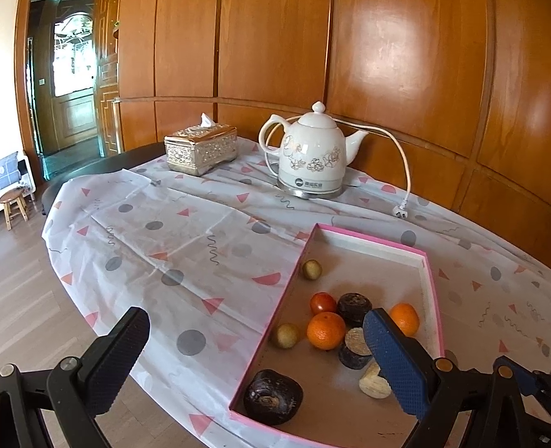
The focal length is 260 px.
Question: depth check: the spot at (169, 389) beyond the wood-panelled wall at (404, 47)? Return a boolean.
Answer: False

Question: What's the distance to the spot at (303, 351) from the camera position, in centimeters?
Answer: 23.5 centimeters.

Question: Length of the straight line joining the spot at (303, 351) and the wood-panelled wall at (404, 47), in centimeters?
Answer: 61.8 centimeters.

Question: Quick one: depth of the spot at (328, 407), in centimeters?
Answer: 18.4 centimeters.

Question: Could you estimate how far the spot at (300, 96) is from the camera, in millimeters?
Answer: 621 millimeters.

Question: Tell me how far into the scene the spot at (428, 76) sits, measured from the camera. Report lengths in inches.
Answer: 16.7 inches.

